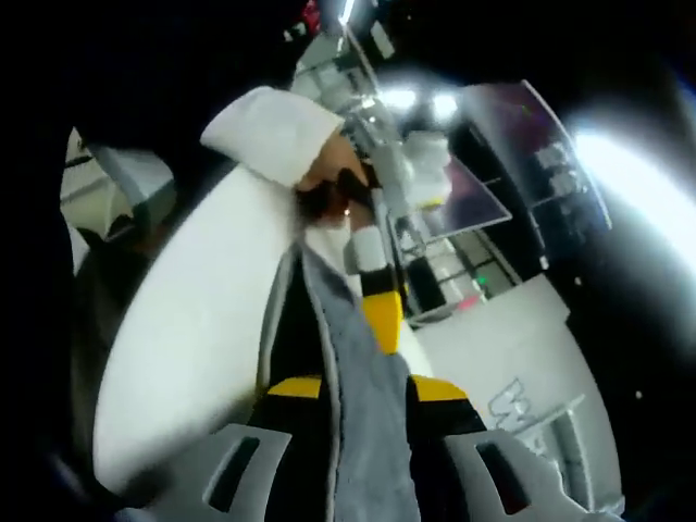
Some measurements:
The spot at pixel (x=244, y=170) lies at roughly 15.5 centimetres from the camera.
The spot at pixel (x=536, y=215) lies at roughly 47.9 centimetres from the camera.
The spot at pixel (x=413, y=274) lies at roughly 383.8 centimetres from the camera.
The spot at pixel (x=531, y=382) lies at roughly 191.5 centimetres from the camera.
